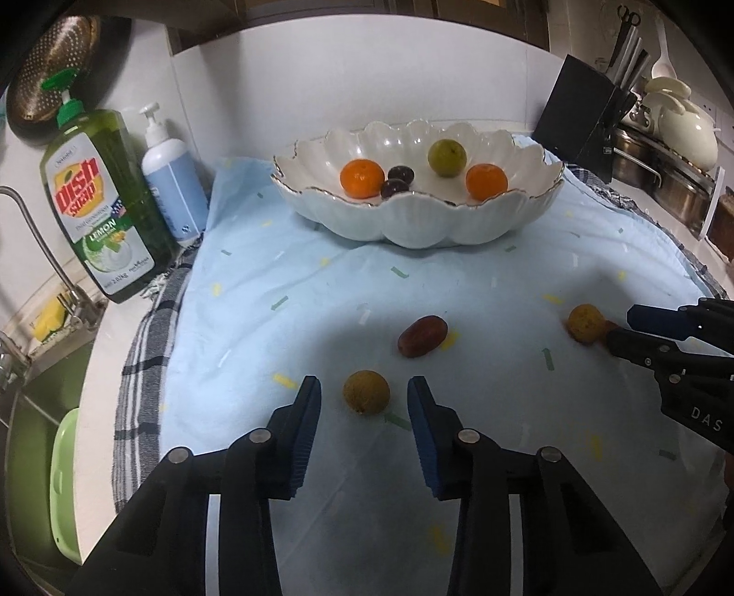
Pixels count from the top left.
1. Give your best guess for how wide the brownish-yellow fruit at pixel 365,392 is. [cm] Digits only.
2.3
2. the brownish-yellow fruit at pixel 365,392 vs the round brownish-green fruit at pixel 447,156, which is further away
round brownish-green fruit
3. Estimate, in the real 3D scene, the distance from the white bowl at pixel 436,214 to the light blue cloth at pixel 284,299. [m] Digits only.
0.118
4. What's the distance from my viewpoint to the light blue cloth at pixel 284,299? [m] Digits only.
0.196
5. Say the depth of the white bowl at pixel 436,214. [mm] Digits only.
154
